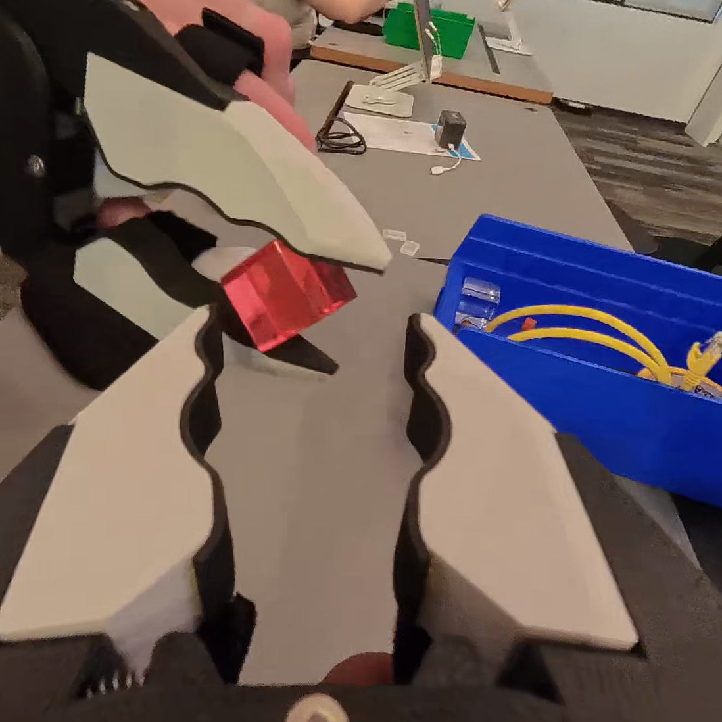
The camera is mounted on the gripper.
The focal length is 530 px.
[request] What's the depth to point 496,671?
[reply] 6.8 centimetres
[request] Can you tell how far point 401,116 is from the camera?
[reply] 131.0 centimetres
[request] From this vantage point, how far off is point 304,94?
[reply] 134.2 centimetres
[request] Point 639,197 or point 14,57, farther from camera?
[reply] Point 639,197
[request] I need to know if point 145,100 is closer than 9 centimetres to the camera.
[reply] No
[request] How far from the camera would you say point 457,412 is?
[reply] 9.8 centimetres
